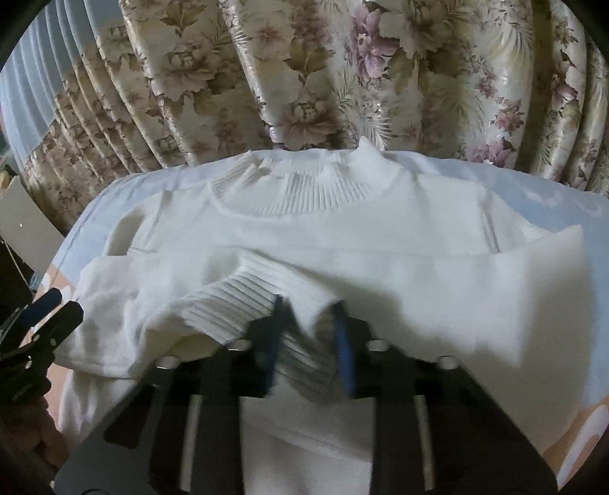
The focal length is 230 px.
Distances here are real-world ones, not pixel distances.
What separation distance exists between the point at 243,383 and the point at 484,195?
0.629ft

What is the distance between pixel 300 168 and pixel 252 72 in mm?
277

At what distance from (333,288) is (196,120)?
48.2 centimetres

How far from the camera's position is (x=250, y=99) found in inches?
18.21

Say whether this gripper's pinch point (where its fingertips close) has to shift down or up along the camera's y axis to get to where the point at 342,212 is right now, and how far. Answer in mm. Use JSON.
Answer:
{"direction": "up", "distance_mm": 59}

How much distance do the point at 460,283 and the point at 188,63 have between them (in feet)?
1.846

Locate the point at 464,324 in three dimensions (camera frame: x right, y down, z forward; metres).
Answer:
(0.087, 0.044, 0.101)

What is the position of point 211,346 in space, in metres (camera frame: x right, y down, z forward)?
(-0.055, 0.061, 0.123)

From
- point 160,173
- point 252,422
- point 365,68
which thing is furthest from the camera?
point 160,173

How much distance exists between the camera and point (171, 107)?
0.370 m

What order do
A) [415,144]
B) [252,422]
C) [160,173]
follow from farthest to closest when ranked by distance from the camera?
[415,144]
[160,173]
[252,422]

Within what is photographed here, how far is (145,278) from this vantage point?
160 mm

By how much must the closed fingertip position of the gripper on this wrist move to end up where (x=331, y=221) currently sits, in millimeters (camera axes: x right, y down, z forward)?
(18, -52, 37)

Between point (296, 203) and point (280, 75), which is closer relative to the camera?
point (296, 203)

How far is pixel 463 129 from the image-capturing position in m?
0.321

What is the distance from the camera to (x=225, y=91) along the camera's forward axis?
1.408 feet

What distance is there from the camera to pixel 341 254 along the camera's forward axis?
0.482 feet

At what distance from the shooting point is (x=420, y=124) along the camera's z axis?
325 mm

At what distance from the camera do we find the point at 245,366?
74 mm

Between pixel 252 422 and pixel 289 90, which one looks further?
pixel 289 90

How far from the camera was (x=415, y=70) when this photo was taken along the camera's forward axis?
0.796ft

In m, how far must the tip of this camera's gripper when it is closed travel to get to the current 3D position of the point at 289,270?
0.024

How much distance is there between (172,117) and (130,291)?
407 millimetres

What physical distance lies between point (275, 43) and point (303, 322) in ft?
1.419

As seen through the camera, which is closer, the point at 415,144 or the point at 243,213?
the point at 243,213

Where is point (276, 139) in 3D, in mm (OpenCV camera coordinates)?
(-59, -216, 451)

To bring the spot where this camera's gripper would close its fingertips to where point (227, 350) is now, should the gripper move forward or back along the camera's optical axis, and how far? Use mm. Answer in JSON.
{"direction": "back", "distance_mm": 52}
